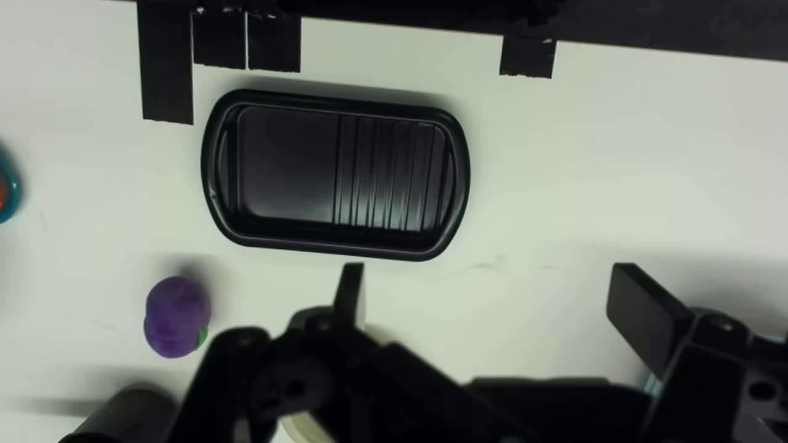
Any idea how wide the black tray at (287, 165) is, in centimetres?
approx. 15.3 centimetres
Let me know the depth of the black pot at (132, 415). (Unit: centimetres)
approx. 49.8 centimetres
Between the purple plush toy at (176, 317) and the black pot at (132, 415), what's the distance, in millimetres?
approx. 148 millimetres
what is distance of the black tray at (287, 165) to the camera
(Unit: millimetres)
approx. 456 millimetres
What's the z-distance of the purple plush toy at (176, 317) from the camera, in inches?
approx. 17.7 inches
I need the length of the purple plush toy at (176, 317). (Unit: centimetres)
approx. 8.3 centimetres
